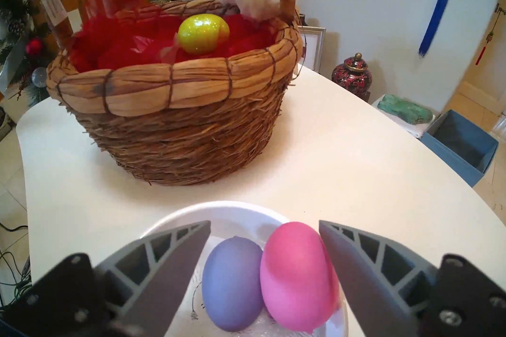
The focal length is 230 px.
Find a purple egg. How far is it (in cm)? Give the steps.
Pixel: (232, 293)
Edge pixels: (231, 238), (233, 331)
Size in the image = √((233 − 231)² + (331 − 238)²) = 93 px
Physical size ≈ 5.3 cm
Distance = focal length × physical size ÷ size in the image = 230 × 5.3 ÷ 93 = 13.1 cm
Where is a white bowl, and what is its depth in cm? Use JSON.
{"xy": [232, 218], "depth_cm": 16.3}
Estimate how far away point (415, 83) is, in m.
1.171
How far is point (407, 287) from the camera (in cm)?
6.3
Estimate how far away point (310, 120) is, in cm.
31.3
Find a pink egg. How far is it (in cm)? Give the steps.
Pixel: (299, 285)
Edge pixels: (275, 229), (316, 327)
Size in the image = √((316 − 275)² + (327 − 229)²) = 106 px
Physical size ≈ 5.1 cm
Distance = focal length × physical size ÷ size in the image = 230 × 5.1 ÷ 106 = 11.1 cm
